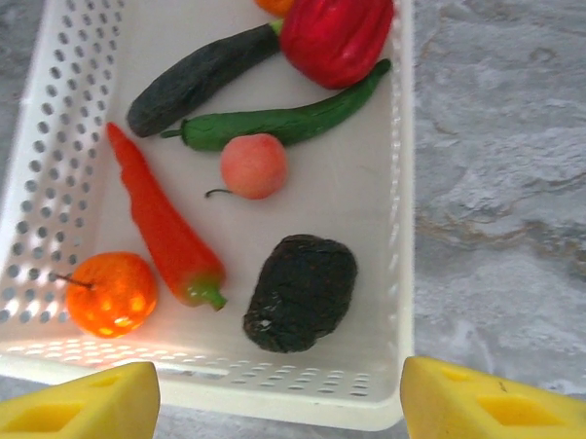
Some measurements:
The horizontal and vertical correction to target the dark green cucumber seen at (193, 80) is 0.063m to the left and 0.055m up.
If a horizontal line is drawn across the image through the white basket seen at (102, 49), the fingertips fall below it.
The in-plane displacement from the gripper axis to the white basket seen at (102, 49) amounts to 0.148m to the left and 0.078m up.
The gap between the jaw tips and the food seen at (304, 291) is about 0.111m.
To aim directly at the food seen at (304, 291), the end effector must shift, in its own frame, down.
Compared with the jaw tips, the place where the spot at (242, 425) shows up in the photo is lower.
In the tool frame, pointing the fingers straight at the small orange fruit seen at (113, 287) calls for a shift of 0.109m to the left and 0.068m down.
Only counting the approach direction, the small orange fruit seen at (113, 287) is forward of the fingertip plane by 0.144m.
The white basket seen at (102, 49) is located 0.333m from the end effector's fingertips.
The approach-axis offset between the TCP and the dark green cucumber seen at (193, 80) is 0.242m.
